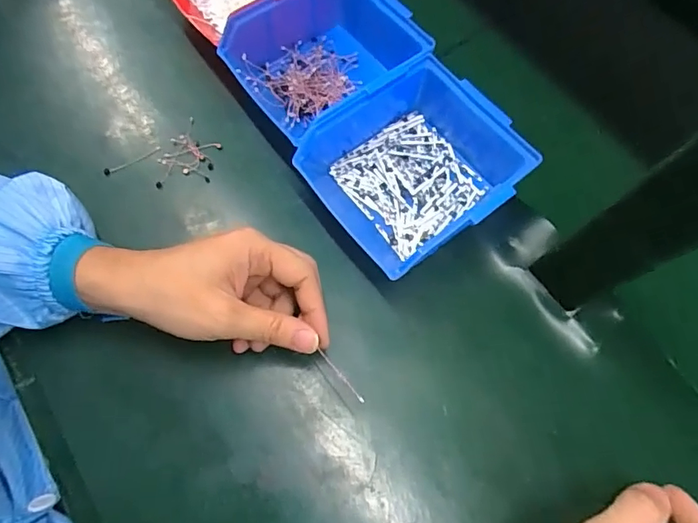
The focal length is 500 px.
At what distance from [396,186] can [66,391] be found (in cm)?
28.7

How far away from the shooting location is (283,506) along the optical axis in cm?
32.7

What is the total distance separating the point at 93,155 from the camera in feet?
1.31

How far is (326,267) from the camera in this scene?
0.39 metres

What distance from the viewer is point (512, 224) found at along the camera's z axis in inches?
15.51

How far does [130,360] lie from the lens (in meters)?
0.35

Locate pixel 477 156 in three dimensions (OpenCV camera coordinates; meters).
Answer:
(0.105, -0.087, 0.413)

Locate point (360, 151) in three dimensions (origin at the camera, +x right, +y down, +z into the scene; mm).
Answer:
(9, -93, 411)

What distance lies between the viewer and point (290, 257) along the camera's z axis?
1.026 feet

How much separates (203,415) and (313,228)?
16.0 centimetres

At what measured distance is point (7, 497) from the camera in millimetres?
366

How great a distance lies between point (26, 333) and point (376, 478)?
261 mm

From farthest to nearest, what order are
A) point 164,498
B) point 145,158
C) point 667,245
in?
point 145,158 > point 164,498 > point 667,245

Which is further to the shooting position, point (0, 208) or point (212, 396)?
point (212, 396)

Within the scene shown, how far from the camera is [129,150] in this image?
0.40 meters

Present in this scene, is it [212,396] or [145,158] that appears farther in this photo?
[145,158]

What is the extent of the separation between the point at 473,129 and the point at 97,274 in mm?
306

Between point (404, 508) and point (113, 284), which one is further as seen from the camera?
point (404, 508)

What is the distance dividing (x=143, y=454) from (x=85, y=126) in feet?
0.91

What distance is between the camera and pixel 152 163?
0.40m

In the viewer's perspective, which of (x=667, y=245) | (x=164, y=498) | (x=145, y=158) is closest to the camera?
(x=667, y=245)

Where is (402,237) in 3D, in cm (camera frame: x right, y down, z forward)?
(4.1, -2.0, 39.2)

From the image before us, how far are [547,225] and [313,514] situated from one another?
270 millimetres
